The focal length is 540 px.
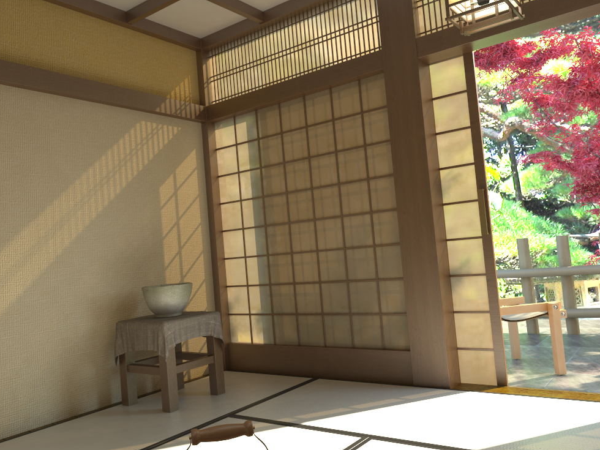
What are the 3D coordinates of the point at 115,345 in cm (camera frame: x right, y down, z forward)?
(-130, 85, 381)

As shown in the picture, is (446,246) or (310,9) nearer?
(446,246)

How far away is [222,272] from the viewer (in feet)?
16.0

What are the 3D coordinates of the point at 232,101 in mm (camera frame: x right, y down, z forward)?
(-589, -1071, 4715)

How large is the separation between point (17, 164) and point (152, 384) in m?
1.92

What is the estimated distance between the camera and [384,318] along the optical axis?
3.96 m

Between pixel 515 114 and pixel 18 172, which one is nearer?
pixel 18 172

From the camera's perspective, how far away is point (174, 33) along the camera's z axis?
4.68 metres

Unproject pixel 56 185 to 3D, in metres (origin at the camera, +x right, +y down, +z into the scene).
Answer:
(-1.69, -0.28, 3.75)

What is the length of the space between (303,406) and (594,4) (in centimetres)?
292

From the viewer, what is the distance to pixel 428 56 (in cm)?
368

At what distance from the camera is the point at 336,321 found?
421 cm

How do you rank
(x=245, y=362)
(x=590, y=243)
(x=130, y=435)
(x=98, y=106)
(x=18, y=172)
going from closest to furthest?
1. (x=130, y=435)
2. (x=18, y=172)
3. (x=98, y=106)
4. (x=245, y=362)
5. (x=590, y=243)

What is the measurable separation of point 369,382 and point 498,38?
2481 mm

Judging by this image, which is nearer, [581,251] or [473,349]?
[473,349]

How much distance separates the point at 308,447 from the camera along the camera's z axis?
2.71m

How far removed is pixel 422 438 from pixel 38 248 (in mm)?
2671

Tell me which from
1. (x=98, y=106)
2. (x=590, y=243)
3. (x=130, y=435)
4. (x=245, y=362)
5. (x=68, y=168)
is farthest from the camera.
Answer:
(x=590, y=243)

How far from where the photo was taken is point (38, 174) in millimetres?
3650

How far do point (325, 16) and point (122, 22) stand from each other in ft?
5.23

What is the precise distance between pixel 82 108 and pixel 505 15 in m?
3.05

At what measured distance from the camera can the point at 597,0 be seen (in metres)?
3.07

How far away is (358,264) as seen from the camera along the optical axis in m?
4.09
